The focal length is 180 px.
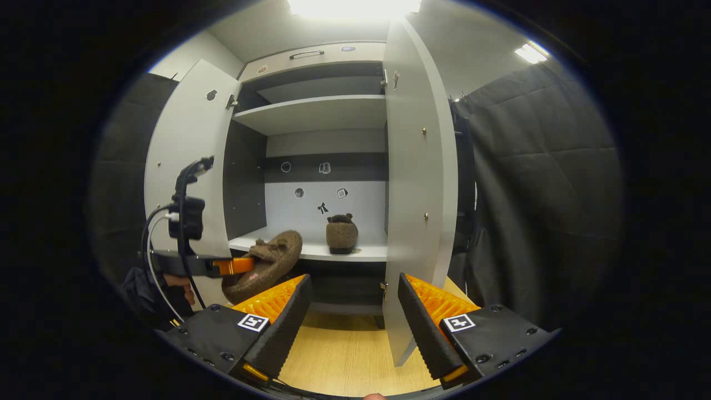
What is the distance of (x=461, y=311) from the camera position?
74 mm

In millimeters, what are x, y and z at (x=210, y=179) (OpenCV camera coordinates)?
(-390, -75, 356)

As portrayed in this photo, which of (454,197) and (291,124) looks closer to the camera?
(454,197)

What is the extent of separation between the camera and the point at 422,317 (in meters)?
0.079

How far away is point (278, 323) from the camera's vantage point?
0.068 m

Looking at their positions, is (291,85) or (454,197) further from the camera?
(291,85)

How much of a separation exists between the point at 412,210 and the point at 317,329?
51.6 cm

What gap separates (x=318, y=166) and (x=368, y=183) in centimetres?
21.0

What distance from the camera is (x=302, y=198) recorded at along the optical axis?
2.265 ft

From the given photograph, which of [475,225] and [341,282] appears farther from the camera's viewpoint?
[475,225]

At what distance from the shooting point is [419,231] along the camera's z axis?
7.82 inches

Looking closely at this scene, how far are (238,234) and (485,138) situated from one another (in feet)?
4.485

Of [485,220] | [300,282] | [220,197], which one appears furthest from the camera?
[485,220]

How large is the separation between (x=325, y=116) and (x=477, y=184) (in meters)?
0.990

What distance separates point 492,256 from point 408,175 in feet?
3.205

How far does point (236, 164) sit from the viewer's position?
1.577 ft

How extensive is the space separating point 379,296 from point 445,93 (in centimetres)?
56.0

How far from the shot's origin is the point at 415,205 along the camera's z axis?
21.4 cm

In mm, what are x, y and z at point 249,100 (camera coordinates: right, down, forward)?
(-386, -423, 450)

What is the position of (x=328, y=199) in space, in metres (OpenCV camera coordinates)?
(-0.108, -0.022, 0.687)

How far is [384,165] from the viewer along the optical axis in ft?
2.168

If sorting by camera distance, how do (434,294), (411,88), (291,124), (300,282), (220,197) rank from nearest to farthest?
(434,294) < (300,282) < (411,88) < (220,197) < (291,124)

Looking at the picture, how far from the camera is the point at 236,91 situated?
37.0 centimetres
